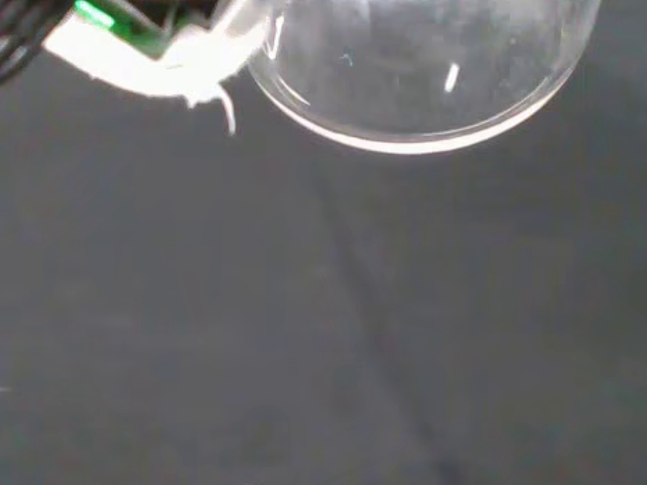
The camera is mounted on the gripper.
point column 204, row 390 further than 18 in from cam -> Nope.
Which one's nearer, point column 290, row 261 or point column 250, row 439? -> Point column 250, row 439.
Distance of point column 617, row 441 relative to point column 250, row 439? -> 4.4 in.
Compute the depth of point column 517, row 360 in camera coordinates. -> 11.0 in.
What's the z-distance of point column 617, row 441 from the camera? -> 10.2 in.
How far is point column 204, row 390 located from point column 481, row 482? -> 3.6 in.
Which is nearer in depth, point column 405, row 216 or point column 481, row 482? -> Point column 481, row 482.
